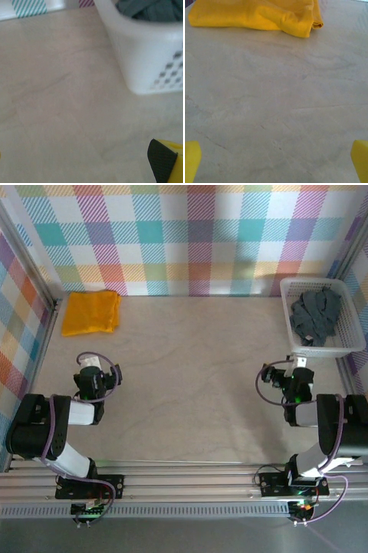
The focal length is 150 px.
Aligning the claw with the grey cloth at <157, 9> in the gripper's frame takes thirteen centimetres right and nine centimetres up.
Counting only the direction the gripper points, the grey cloth at <157, 9> is ahead of the jaw tips by nineteen centimetres.
